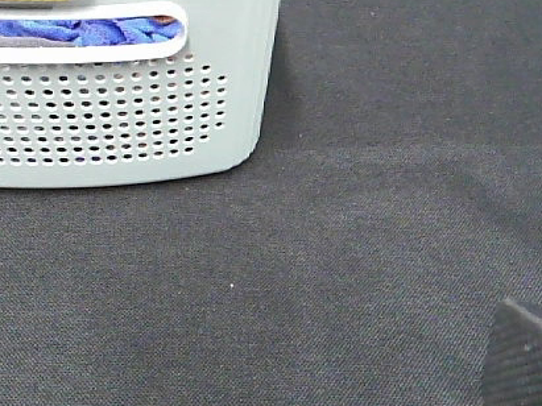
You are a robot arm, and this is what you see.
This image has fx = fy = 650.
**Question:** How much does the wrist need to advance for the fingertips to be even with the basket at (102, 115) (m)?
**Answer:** 0.290 m ahead.

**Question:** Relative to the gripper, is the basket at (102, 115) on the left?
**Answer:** yes

